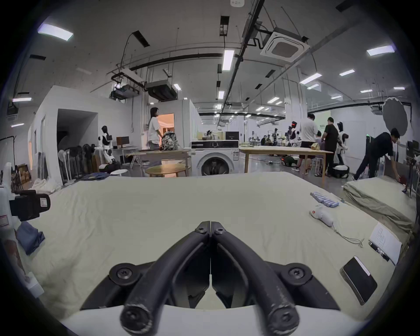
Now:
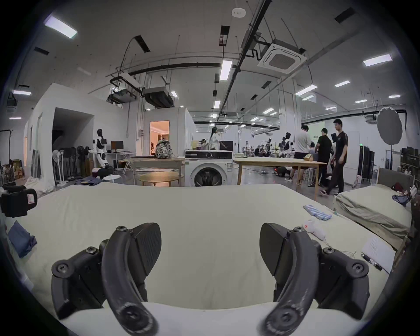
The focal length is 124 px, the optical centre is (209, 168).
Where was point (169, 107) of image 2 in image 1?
[173, 100]
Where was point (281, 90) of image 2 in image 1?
[286, 79]
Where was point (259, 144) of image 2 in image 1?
[265, 134]
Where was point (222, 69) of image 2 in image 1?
[224, 59]
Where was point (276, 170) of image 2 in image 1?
[283, 159]
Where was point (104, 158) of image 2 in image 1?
[110, 154]
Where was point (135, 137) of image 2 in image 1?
[140, 132]
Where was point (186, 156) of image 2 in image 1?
[192, 146]
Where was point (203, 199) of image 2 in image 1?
[210, 188]
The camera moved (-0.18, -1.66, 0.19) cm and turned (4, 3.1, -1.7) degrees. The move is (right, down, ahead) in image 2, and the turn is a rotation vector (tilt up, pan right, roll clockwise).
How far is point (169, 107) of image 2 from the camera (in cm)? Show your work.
Same point in image 1: (173, 100)
Lens distortion: too large to triangulate
Estimated depth ≈ 594.1 cm
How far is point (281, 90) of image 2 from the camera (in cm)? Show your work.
Same point in image 1: (286, 79)
Lens distortion: too large to triangulate
Estimated depth ≈ 530.8 cm
